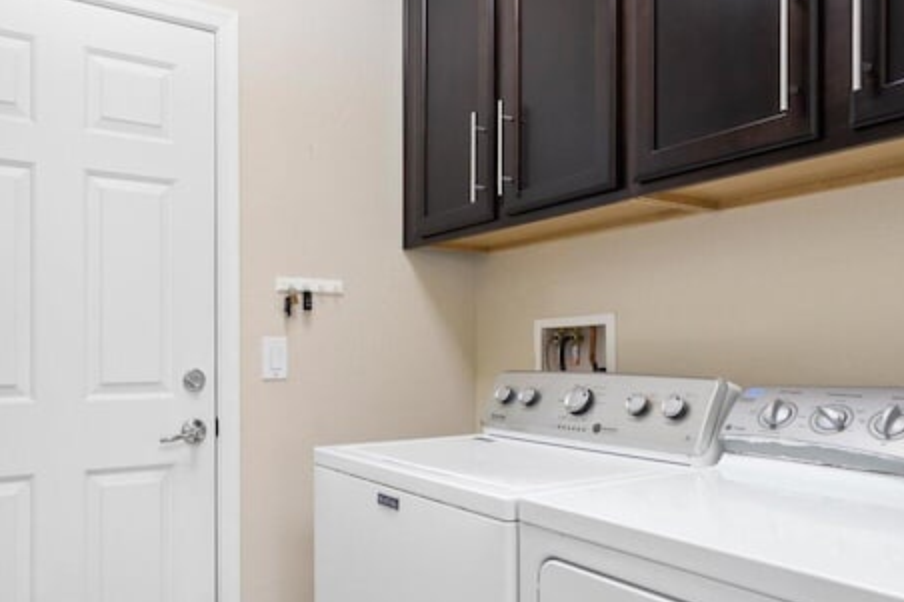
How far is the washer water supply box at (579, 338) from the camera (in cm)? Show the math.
Endpoints: (532, 342), (615, 342)
Physical size ≈ 24.3 cm
Size in pixels = 615 − 532 = 83 px
Focal length ≈ 690 px
Distance from the camera = focal length × physical size ÷ size in pixels = 690 × 24.3 ÷ 83 = 202.0 cm
